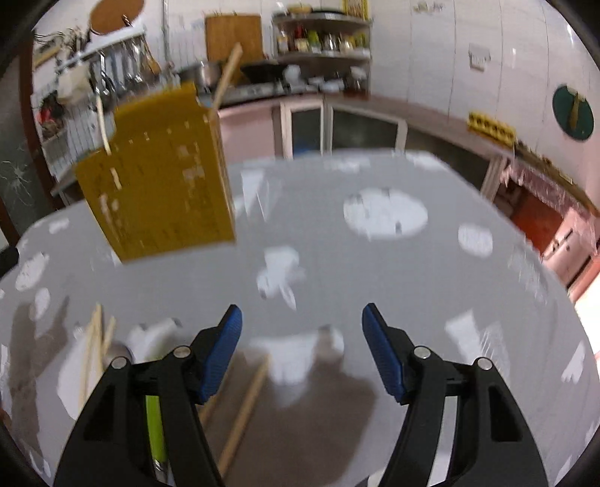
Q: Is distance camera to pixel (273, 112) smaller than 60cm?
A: No.
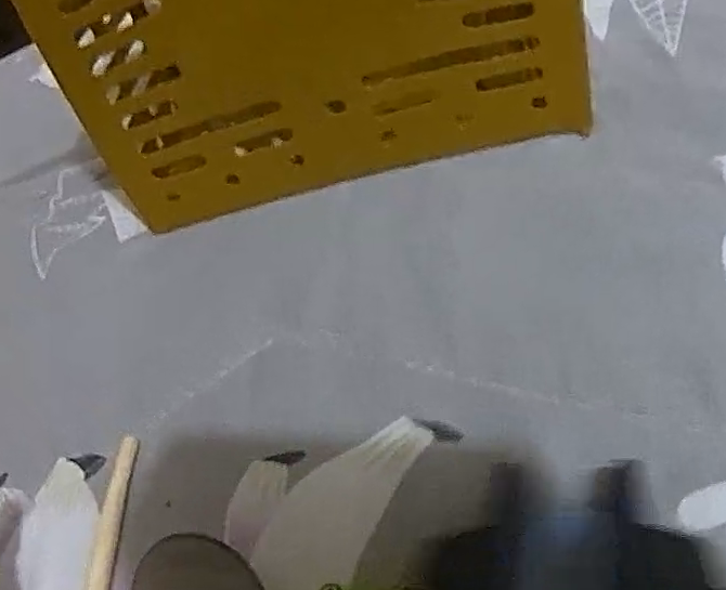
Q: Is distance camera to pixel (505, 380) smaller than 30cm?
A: Yes.
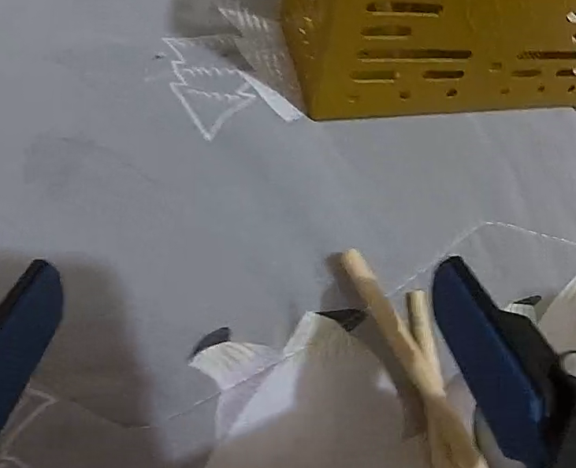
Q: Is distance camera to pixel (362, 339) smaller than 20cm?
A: Yes.
